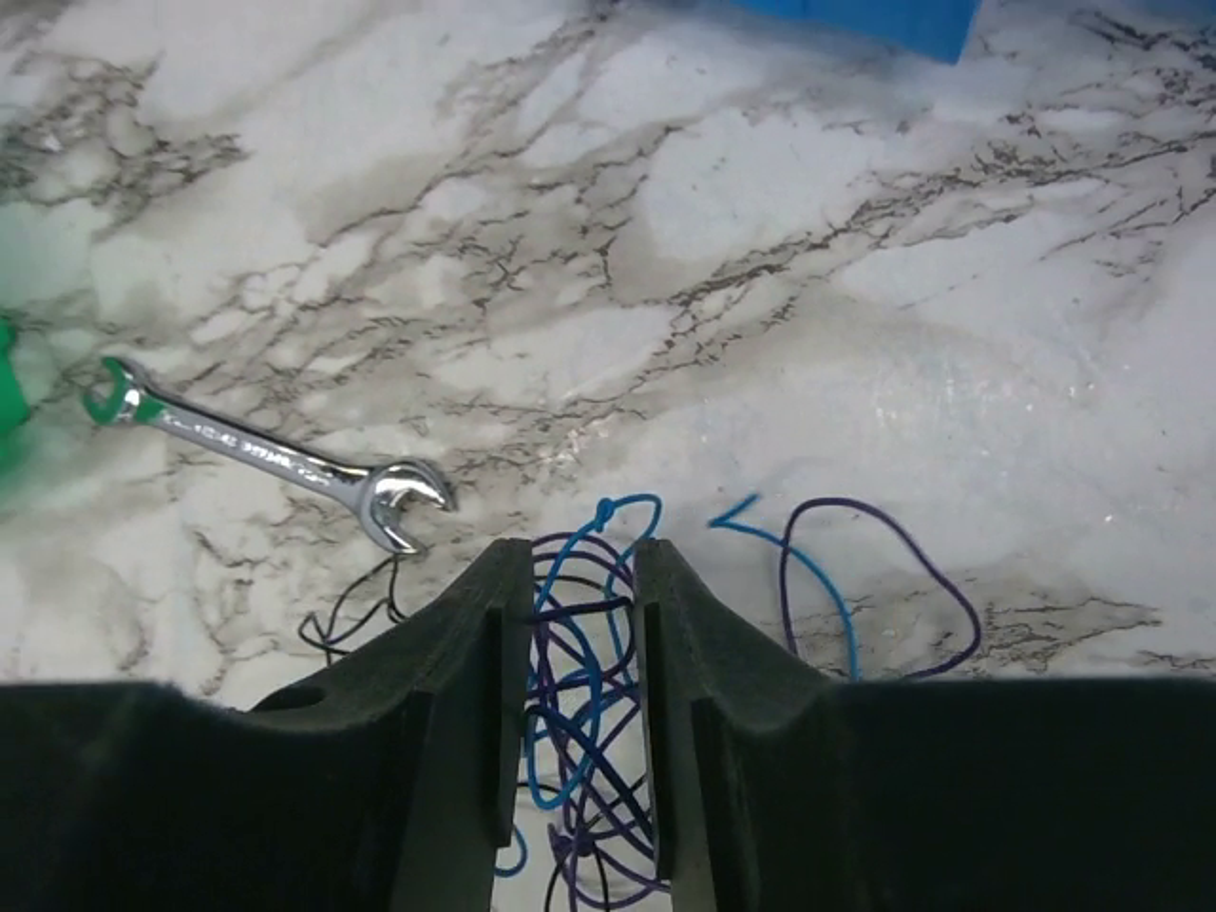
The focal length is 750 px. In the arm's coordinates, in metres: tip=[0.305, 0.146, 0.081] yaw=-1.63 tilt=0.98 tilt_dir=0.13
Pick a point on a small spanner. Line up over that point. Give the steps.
Small spanner: at (373, 493)
Spot straight below the gripper: (656, 547)
Gap right in the picture ≈ -0.090 m
Gap up in the picture ≈ 0.018 m
Picture right, in the arm's axes = (cos(yaw), sin(yaw)) = (cos(-1.63), sin(-1.63)) = (-0.059, -0.998)
Picture up, in the arm's axes = (-sin(yaw), cos(yaw)) = (0.998, -0.059)
Move = gap right × picture right + gap up × picture up = -0.090 × (-0.059, -0.998) + 0.018 × (0.998, -0.059) = (0.023, 0.089) m
New position = tip + move = (0.305, 0.146) + (0.023, 0.089) = (0.328, 0.235) m
Length of the move = √(0.023² + 0.089²) = 0.092 m
Lined up before moving (within 0.02 m)? 0.092 ≥ 0.02, so no
